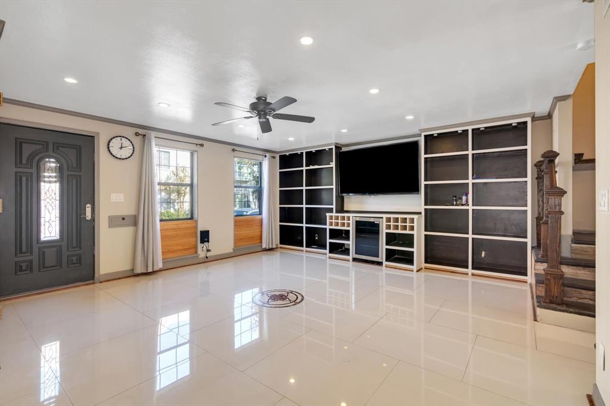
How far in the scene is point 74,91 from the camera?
11.5ft

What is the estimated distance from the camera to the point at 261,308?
11.4 ft

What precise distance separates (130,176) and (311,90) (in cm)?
361

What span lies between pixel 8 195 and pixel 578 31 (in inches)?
256

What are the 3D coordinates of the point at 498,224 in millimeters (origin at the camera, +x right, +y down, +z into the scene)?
(3410, 384, 5008)

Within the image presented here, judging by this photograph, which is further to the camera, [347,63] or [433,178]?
[433,178]

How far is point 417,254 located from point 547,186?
2398 millimetres

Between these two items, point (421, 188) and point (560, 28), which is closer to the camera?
point (560, 28)

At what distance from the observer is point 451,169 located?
17.8 feet

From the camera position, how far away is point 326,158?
7211 mm

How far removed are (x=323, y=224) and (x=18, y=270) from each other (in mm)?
5646

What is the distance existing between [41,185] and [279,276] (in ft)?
12.4

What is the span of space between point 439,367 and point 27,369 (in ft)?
10.6

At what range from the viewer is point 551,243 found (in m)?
3.03

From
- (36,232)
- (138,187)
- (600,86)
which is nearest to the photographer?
(600,86)

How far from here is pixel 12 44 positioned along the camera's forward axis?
96.3 inches

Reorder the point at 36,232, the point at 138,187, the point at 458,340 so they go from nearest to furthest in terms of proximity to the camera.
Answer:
the point at 458,340, the point at 36,232, the point at 138,187

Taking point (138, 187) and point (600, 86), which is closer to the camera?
point (600, 86)

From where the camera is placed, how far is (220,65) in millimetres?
2842

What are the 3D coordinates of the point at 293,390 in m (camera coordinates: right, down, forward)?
(-0.08, 1.31, 1.98)

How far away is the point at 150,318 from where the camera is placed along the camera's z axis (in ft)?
10.4

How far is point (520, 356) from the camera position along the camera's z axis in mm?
2395

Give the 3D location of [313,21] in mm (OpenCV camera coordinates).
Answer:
(61, -1391, 2170)
